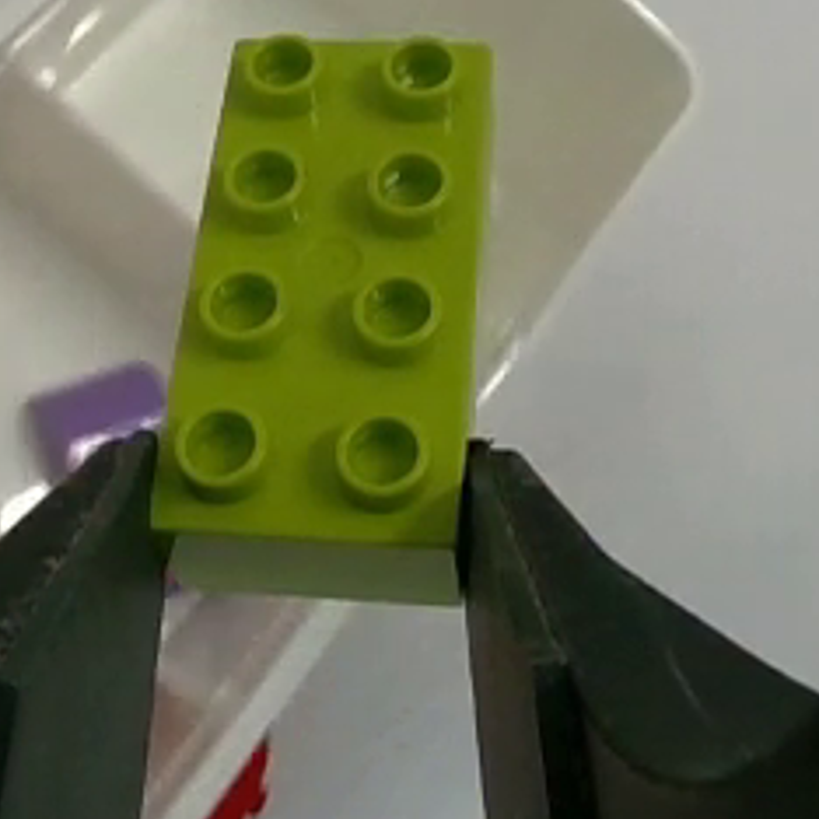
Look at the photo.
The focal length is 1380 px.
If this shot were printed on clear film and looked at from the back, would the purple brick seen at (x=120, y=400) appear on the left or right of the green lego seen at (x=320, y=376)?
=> right
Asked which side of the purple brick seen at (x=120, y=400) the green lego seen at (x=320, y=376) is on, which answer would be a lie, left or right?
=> left
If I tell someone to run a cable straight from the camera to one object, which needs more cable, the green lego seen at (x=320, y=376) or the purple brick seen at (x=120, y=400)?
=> the purple brick
